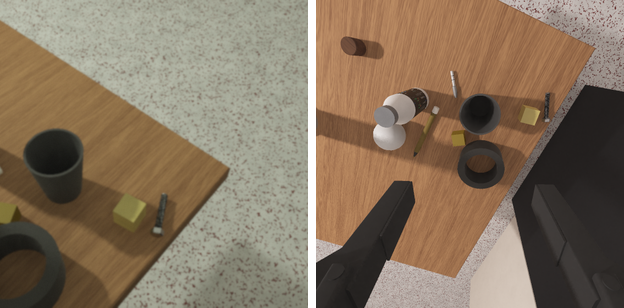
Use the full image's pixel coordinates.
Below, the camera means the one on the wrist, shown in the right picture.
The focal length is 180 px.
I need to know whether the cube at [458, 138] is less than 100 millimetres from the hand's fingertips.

No

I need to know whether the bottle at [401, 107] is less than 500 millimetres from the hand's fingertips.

Yes

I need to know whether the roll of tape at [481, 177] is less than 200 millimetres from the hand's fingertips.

No

